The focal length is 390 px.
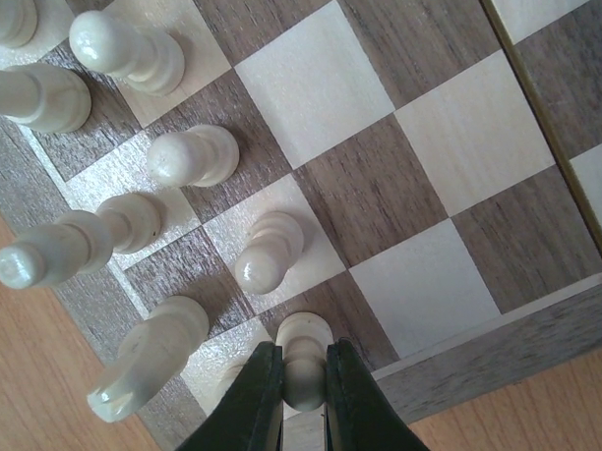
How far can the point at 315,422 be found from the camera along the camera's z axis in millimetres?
117

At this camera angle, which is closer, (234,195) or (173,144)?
(173,144)

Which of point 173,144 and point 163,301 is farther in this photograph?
point 163,301

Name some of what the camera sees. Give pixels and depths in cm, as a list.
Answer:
- board (494,353): 10.6 cm
- cream pawn (303,332): 9.9 cm

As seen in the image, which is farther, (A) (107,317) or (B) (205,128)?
(A) (107,317)

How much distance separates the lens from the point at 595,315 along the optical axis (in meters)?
0.100

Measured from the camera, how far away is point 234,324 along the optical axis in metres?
0.113

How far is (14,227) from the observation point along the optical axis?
0.379 feet

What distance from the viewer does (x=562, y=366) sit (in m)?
0.130

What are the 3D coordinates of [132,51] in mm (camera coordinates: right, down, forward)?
(-36, -37, 80)

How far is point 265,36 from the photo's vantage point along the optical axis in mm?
95

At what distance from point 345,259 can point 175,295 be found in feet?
0.169

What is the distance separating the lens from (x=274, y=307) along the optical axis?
0.363 feet

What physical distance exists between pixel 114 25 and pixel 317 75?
46 mm

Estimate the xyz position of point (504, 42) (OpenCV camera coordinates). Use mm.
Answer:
(47, -43, 89)

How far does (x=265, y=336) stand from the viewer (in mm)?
113

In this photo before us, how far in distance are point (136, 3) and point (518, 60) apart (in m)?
0.095

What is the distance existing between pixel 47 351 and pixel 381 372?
0.132m
